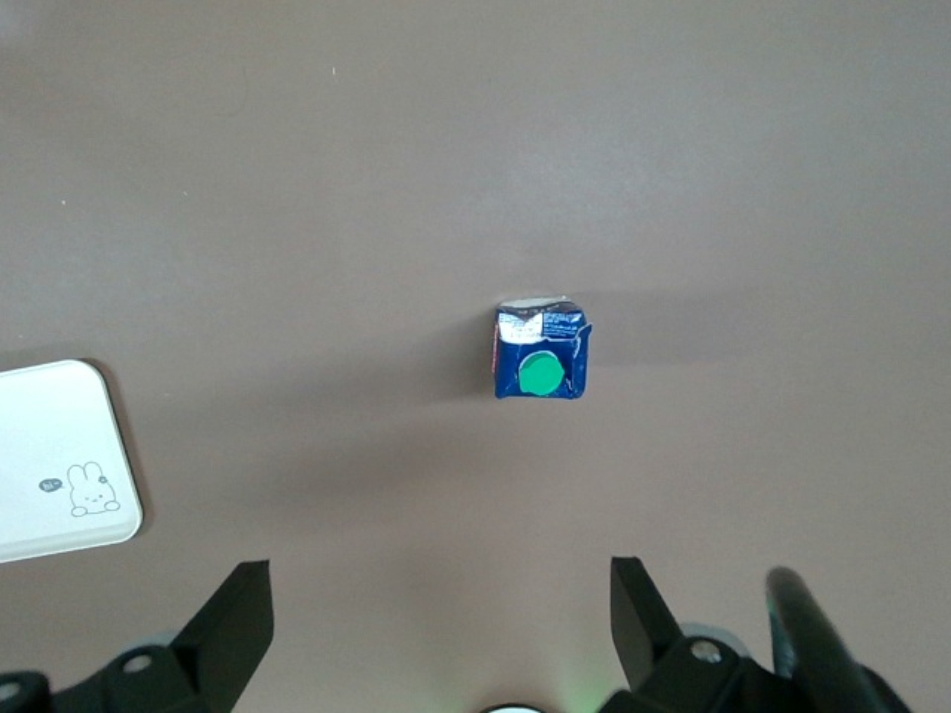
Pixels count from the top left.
Can you tell me how I should move the hand, sideways, vertically and forward or back, to get to the milk in centimeters? Round it. Use a full sentence.

Relative to the gripper's fingertips, the milk is positioned 6 centimetres to the right, 3 centimetres up and 26 centimetres forward.

